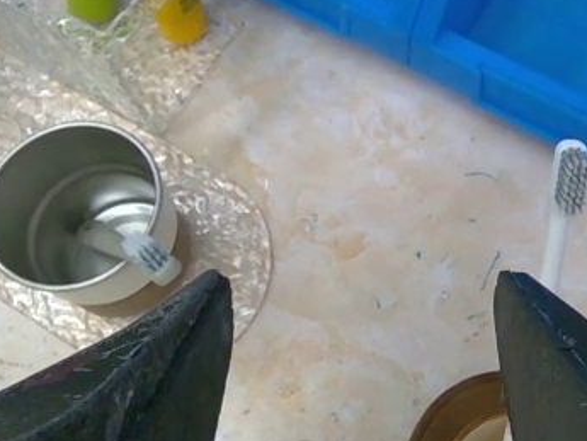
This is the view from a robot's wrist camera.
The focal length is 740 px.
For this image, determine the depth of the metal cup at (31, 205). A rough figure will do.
roughly 364 mm
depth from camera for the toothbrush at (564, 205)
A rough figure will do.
roughly 222 mm
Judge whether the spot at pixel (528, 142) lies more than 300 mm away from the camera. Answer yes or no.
yes
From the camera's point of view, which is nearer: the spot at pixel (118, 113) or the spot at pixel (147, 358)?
the spot at pixel (147, 358)
